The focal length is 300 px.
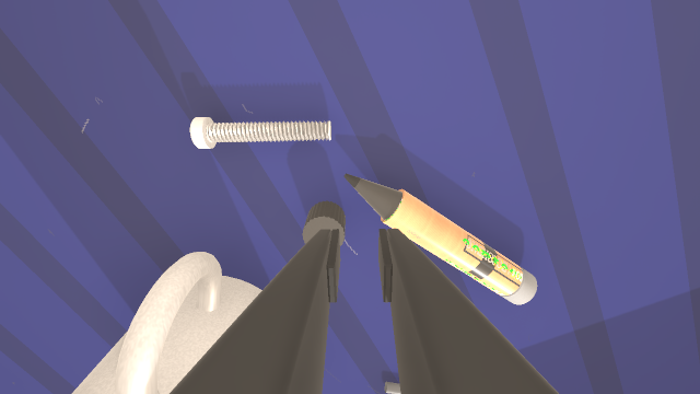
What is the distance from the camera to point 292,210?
0.141 meters

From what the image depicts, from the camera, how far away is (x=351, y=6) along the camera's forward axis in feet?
0.366

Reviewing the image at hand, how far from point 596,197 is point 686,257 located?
62 mm

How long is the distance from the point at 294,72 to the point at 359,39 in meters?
0.028

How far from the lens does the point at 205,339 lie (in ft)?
0.389

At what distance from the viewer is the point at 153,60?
0.389 ft

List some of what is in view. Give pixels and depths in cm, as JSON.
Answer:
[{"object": "bolt", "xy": [255, 131], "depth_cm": 11.9}, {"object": "mug", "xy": [184, 332], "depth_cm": 11.9}, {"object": "cap", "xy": [325, 219], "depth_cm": 12.4}, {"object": "marker", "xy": [447, 241], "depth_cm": 12.8}]

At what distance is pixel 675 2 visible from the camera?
111 millimetres

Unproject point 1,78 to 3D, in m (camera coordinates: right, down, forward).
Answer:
(-0.139, -0.047, 0.121)

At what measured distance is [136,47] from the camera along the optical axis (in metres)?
0.117

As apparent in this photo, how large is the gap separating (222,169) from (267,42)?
0.183ft

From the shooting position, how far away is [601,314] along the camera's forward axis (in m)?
0.162

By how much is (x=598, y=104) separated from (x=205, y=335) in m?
0.183

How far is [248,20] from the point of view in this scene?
0.113 metres

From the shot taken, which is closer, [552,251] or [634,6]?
[634,6]

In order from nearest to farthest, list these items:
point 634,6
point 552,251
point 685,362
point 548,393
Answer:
point 548,393 → point 634,6 → point 552,251 → point 685,362

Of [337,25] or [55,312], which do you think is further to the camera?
[55,312]

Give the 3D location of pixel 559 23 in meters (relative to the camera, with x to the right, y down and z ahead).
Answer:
(0.078, -0.065, 0.113)
